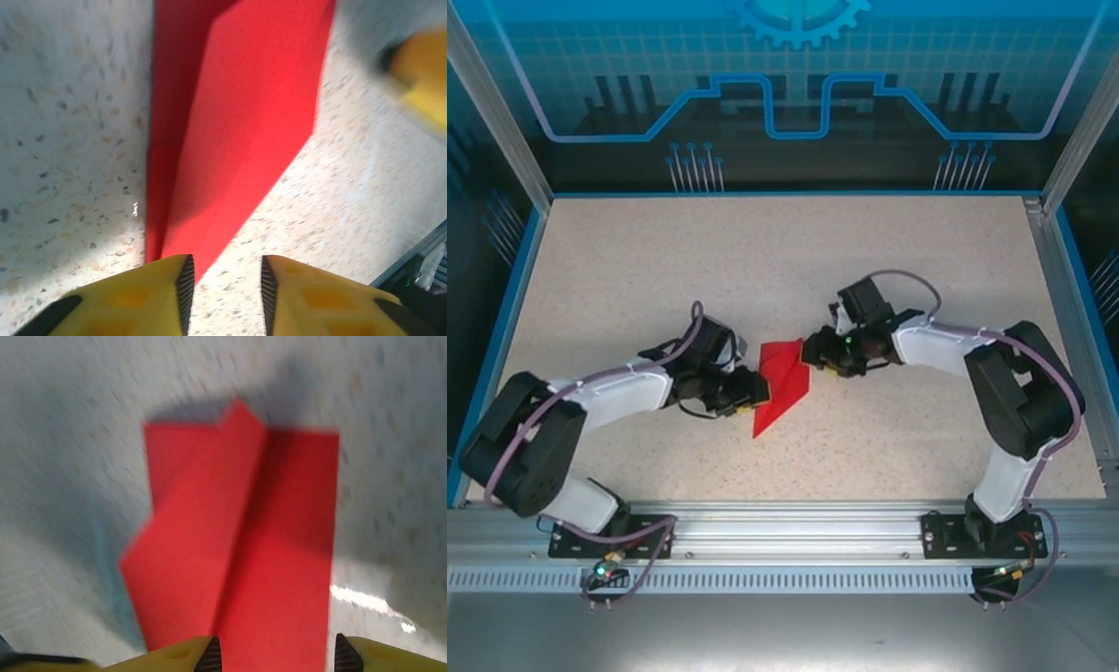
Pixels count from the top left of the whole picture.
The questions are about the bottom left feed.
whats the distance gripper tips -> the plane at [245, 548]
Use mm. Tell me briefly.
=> Approximately 48 mm.
